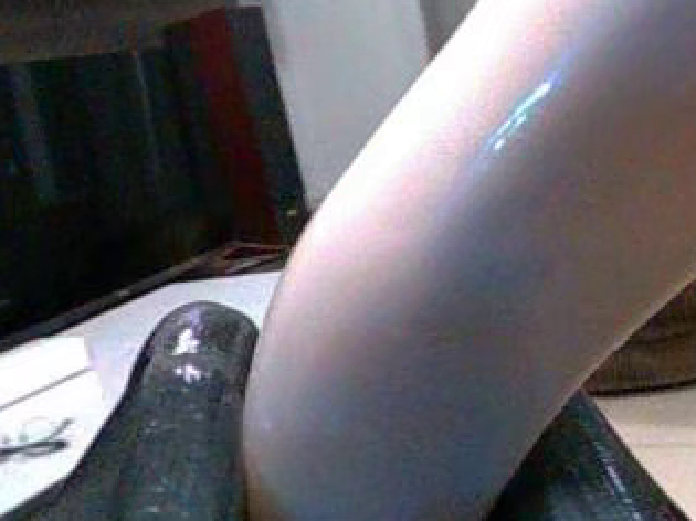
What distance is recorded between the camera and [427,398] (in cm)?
6.1

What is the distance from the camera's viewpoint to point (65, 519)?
0.060 metres

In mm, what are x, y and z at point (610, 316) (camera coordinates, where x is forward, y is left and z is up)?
(63, -18, -4)

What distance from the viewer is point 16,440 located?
1.120 metres

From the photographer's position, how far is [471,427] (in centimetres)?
6.2

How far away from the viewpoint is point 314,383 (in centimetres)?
6.3

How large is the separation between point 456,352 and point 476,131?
1.5 cm

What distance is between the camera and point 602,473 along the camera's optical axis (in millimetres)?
66

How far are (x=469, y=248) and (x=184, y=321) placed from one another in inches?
1.24

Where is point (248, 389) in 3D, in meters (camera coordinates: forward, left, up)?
(0.069, 0.008, -0.010)

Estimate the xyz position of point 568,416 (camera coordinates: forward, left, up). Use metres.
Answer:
(0.072, -0.017, -0.012)

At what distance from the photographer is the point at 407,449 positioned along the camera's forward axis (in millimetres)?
62

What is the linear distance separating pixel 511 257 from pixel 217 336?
2.9 centimetres

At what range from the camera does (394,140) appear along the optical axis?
0.064m

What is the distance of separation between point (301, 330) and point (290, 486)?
12 mm

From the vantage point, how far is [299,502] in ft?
0.212
